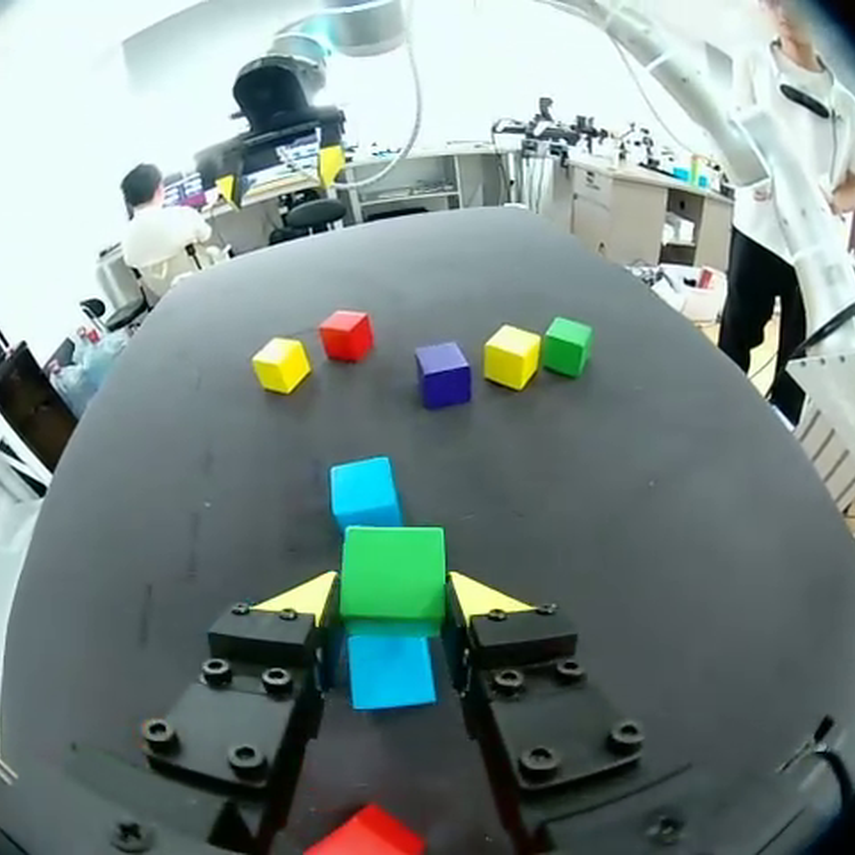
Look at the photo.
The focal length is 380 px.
Side to side, the width of the green cube is about 3.1 cm.
From where the picture was taken, the green cube is about 10.6 cm away.
